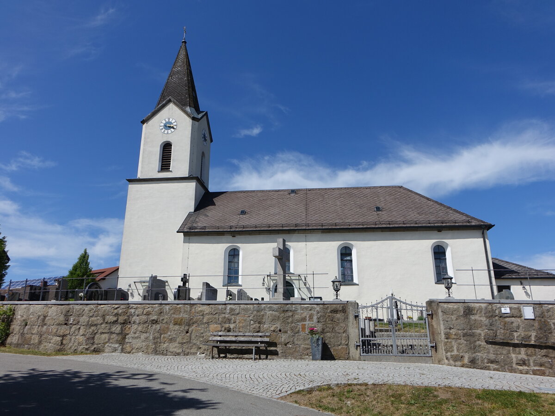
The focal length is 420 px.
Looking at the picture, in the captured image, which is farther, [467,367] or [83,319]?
[83,319]

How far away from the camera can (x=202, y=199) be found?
27.7 meters

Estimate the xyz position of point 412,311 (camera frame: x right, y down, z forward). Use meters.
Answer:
(4.38, 3.37, 13.77)

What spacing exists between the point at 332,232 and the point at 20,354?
15.3 metres

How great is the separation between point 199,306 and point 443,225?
14.1m

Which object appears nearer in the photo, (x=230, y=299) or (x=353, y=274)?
(x=230, y=299)

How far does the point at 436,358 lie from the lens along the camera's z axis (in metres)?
12.7

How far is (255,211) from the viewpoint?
85.0 feet

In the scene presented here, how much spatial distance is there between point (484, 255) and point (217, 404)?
18544mm

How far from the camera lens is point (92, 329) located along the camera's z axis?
15453 millimetres

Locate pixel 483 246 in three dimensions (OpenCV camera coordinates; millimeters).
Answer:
(10728, 2015, 22109)

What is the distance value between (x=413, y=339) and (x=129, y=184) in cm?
1964

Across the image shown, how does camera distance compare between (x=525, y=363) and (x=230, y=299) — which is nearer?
(x=525, y=363)

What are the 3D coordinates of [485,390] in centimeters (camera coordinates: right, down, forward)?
(432, 378, 879)

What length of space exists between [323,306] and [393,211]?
11.9 metres

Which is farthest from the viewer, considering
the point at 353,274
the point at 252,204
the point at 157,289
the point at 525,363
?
the point at 252,204

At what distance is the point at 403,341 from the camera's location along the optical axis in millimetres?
13266

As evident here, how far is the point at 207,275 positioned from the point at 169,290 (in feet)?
8.45

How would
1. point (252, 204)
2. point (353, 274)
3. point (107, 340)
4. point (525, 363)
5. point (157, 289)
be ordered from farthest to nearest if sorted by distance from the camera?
point (252, 204) > point (353, 274) > point (157, 289) > point (107, 340) > point (525, 363)

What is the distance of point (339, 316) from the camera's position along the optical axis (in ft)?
45.8

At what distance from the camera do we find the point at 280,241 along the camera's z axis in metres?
16.9

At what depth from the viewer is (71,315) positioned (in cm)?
1582

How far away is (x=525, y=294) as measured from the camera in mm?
23453
